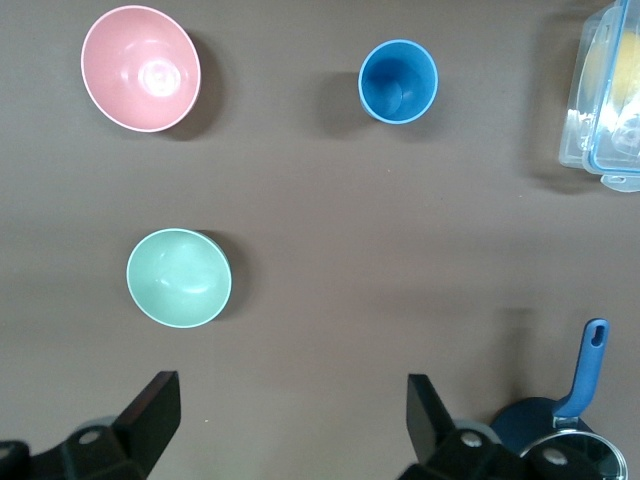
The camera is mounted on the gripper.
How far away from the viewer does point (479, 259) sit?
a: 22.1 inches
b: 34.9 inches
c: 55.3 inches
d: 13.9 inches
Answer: a
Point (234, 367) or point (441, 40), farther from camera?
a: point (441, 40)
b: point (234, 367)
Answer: b
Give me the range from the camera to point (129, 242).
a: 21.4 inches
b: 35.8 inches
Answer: a
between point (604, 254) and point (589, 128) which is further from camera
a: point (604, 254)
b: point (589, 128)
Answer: a
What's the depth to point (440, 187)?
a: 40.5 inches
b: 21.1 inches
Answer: b
